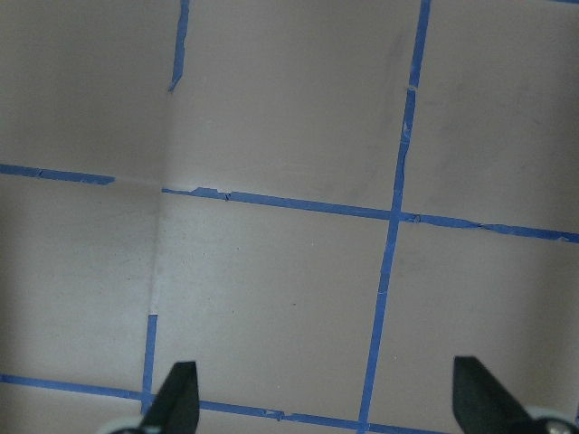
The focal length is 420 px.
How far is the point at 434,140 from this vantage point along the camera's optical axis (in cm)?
43.8

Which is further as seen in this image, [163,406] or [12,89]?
[12,89]

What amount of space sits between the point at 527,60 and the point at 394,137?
0.154 meters

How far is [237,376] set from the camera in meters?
0.471

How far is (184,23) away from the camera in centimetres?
43.4

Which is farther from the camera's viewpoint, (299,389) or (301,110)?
(299,389)

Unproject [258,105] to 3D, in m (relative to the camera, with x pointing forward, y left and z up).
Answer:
(0.440, 0.035, 0.117)

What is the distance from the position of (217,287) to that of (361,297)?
15.7 centimetres

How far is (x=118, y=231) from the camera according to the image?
45.9 cm

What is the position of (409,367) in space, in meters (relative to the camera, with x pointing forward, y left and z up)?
(0.464, -0.130, -0.166)

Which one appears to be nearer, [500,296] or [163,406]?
[163,406]

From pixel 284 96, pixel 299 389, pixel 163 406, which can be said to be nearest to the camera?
pixel 163 406

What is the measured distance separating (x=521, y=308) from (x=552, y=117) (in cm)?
20.4

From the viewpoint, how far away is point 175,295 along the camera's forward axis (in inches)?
18.26

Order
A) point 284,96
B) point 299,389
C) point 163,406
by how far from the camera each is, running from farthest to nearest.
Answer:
point 299,389, point 284,96, point 163,406

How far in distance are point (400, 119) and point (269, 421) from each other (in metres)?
0.362

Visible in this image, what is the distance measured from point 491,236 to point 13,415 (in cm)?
57.7

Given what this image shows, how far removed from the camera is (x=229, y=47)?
0.435m

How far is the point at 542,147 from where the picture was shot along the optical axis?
43.6 centimetres

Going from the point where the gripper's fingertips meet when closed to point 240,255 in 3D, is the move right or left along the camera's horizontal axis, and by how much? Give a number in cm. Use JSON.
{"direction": "left", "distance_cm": 6.7}

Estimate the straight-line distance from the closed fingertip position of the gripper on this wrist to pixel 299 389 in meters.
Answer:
0.338

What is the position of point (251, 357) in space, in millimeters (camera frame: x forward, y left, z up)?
(468, 44, -156)

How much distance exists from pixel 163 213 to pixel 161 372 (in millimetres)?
179

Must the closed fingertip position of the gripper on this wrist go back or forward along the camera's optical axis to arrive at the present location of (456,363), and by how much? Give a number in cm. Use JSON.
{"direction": "back", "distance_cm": 1.8}

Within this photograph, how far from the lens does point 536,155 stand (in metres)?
0.437

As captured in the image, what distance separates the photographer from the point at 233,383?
18.58 inches

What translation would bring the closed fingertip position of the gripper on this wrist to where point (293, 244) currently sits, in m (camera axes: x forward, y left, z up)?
(0.294, 0.009, 0.028)
